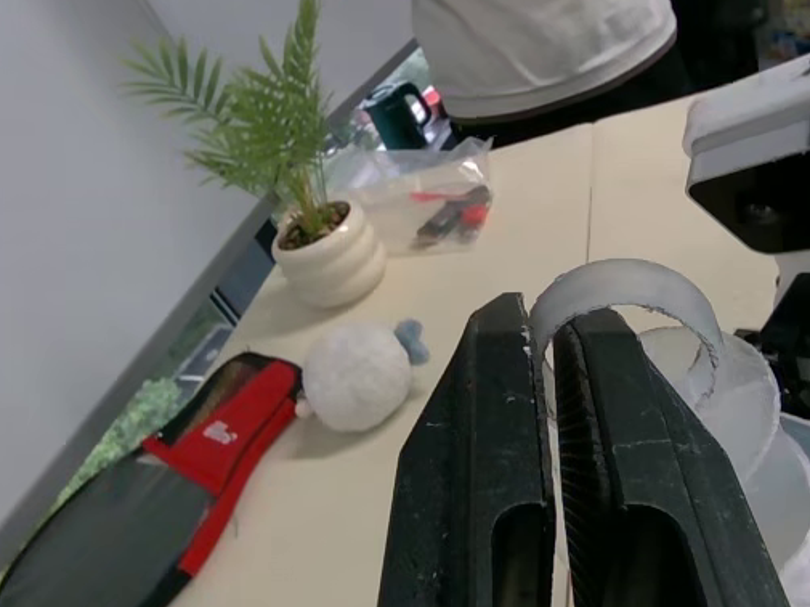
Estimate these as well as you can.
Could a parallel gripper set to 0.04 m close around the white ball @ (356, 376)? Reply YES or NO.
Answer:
NO
